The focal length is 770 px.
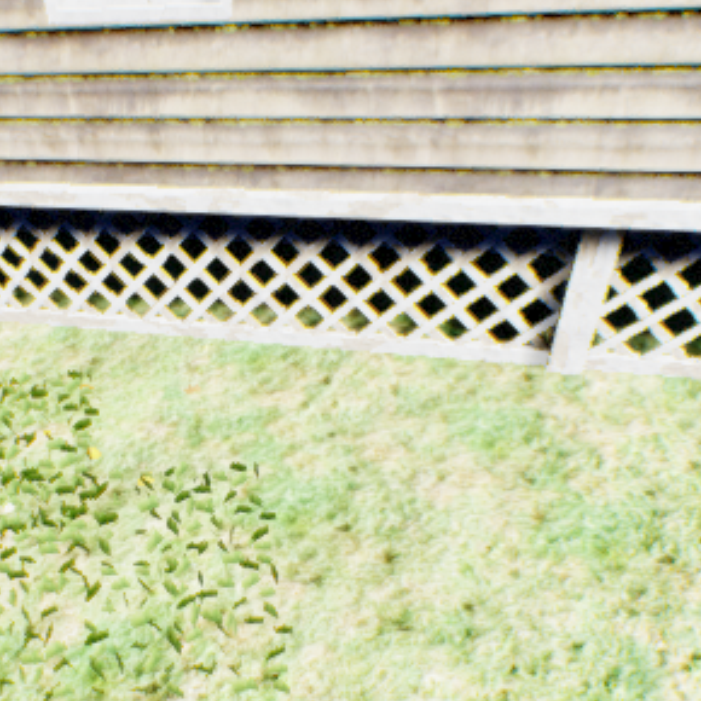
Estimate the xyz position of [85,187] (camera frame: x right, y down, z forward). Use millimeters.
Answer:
(-1664, -1002, 4835)

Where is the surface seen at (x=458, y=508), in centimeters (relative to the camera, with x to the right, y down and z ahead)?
(53, 84, 412)

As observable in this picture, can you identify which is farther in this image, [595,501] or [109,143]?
[109,143]

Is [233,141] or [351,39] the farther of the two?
[233,141]

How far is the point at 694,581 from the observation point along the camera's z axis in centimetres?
380

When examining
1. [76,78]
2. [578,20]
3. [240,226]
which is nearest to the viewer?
[578,20]

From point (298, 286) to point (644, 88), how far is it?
6.74 feet

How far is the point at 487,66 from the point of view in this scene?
431 cm

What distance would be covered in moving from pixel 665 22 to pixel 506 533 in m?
2.41

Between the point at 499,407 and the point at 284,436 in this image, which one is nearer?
the point at 284,436

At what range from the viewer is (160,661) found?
3193mm

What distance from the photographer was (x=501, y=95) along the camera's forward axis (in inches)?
172

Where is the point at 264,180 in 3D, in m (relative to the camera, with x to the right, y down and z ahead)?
(-0.54, -0.96, 4.73)

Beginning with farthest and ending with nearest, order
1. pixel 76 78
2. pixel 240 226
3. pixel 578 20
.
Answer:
pixel 240 226
pixel 76 78
pixel 578 20

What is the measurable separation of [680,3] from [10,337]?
4286 millimetres

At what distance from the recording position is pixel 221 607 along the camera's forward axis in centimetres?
347

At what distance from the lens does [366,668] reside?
10.7 feet

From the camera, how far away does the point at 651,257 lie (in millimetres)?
4834

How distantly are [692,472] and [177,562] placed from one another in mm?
2732

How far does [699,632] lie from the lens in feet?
11.7

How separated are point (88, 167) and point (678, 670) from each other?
4.11 meters

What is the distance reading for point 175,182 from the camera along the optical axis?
15.7ft

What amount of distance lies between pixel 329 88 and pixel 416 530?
2351 millimetres
